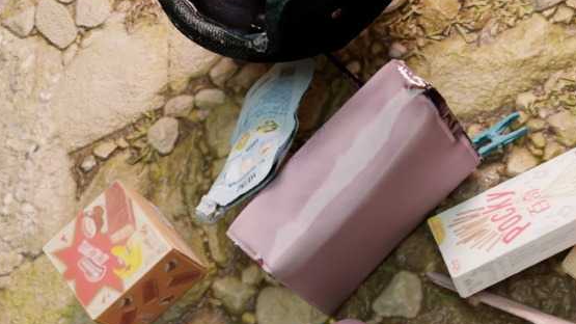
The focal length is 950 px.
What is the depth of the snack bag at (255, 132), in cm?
83.0
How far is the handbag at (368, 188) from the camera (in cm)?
79.2
